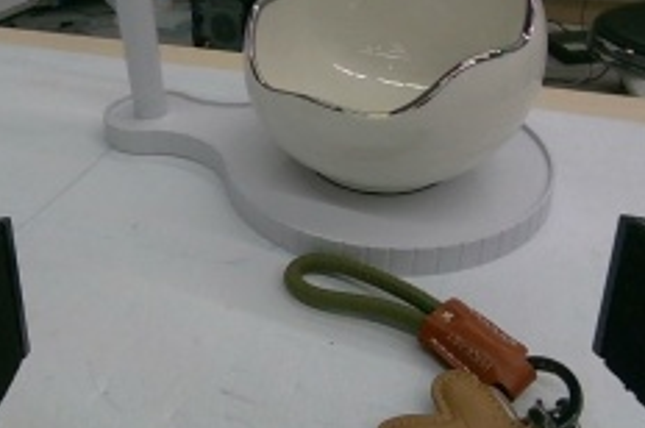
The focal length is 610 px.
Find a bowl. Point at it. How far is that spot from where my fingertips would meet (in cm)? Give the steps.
Where the fingertips would meet: pixel (291, 251), depth ≈ 11.2 cm
Bowl: pixel (396, 51), depth ≈ 32.7 cm
Ahead = object depth − fingertip depth = 32.7 − 11.2 = 21.5 cm
Right of the fingertips ≈ 7.4 cm
Down from the fingertips ≈ -9.6 cm
Straight-line distance = √(ahead² + right² + down²) = √(21.5² + 7.4² + (-9.6)²) = 24.7 cm
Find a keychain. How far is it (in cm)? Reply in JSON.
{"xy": [448, 396], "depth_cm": 20.0}
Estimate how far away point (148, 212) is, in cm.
30.8
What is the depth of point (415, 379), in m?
0.22
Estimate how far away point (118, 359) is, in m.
0.23
